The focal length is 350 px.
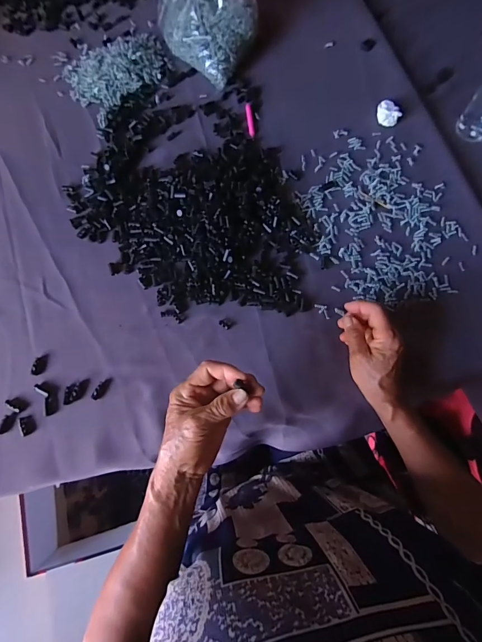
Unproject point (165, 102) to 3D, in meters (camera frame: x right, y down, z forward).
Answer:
(-0.134, -0.385, 0.612)

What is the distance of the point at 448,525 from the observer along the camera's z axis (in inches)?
14.28

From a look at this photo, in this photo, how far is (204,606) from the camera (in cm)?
24.1

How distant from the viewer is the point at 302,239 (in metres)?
0.517

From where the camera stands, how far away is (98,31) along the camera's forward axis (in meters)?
0.675

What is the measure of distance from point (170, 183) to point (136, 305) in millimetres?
193

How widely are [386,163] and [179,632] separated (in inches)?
24.74

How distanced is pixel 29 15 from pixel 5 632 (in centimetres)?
177.5

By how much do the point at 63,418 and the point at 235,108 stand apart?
562mm

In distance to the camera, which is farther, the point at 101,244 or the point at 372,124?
the point at 372,124

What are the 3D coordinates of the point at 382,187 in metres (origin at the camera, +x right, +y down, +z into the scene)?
(0.221, -0.210, 0.544)

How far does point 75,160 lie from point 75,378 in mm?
367

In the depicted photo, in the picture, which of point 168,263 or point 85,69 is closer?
point 168,263

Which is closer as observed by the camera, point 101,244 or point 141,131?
point 101,244

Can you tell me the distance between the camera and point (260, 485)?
45.0 cm

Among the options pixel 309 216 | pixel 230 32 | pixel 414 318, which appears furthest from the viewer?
pixel 230 32

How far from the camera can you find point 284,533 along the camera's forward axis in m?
0.317

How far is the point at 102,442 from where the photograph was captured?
1.455ft

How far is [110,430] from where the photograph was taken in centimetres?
44.9

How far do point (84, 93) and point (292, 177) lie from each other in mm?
410

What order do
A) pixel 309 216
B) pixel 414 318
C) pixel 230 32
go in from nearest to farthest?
pixel 414 318 → pixel 309 216 → pixel 230 32

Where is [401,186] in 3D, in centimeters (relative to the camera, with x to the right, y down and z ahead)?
(25.1, -21.0, 54.2)

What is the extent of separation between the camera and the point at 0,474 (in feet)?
1.446
